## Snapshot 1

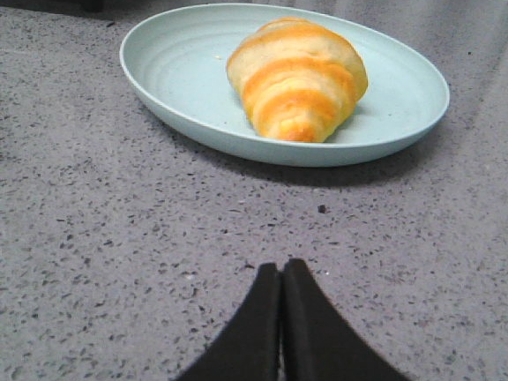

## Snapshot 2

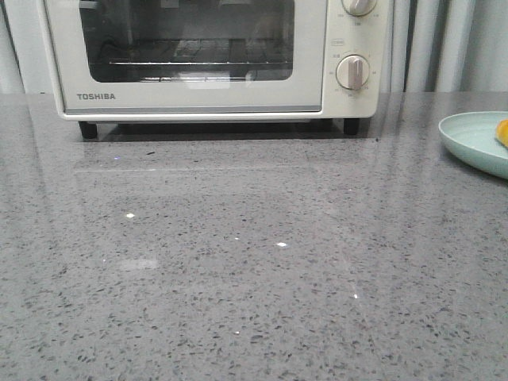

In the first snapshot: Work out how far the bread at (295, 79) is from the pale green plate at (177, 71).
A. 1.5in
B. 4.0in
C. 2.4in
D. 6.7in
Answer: B.
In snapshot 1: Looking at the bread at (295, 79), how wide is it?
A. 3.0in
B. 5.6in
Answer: A.
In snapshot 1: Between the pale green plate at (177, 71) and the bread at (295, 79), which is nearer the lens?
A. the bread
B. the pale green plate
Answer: A.
